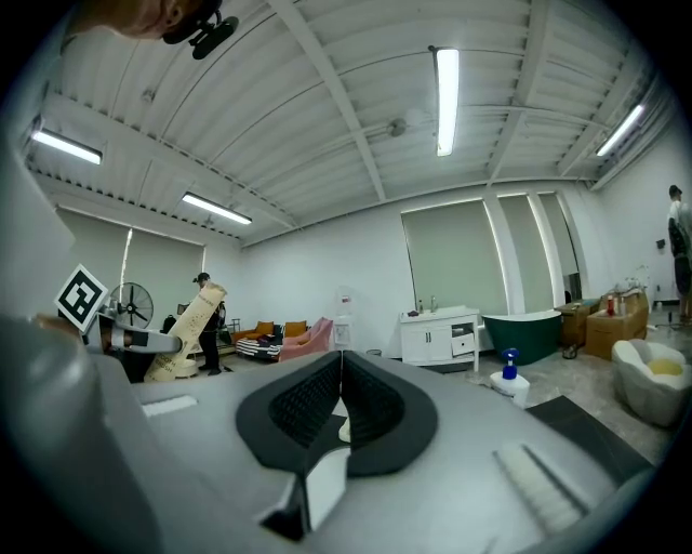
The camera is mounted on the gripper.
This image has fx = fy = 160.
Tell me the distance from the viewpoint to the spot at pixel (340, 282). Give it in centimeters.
274.8 cm
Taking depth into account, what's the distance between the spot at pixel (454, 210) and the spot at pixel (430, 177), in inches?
25.7 in
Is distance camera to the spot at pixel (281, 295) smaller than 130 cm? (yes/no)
no
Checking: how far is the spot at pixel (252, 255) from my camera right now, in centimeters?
368.2 cm
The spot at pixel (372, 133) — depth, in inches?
55.7 in
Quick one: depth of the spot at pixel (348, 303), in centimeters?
237.2 cm
